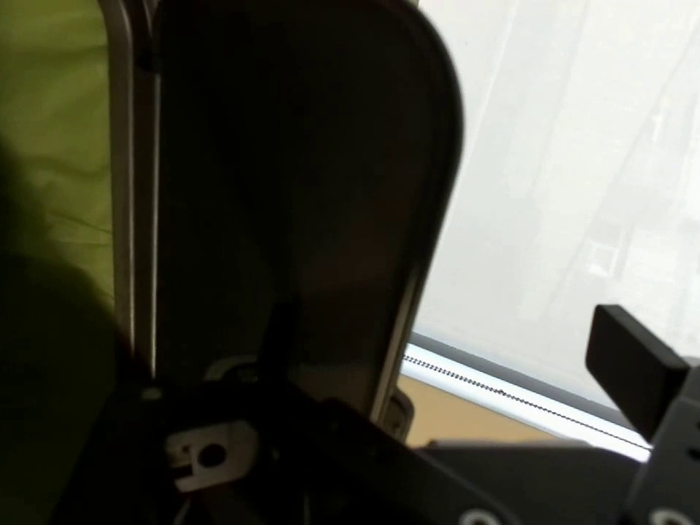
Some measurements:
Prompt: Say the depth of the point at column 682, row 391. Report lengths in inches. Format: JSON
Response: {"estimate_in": 4.3}

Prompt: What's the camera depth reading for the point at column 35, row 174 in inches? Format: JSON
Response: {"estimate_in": 7.9}

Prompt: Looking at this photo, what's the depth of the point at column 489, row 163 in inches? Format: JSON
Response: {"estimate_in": 26.7}

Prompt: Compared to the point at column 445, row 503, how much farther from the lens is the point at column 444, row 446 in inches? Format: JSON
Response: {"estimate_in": 1.0}

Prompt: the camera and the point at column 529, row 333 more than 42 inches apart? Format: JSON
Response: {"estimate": false}

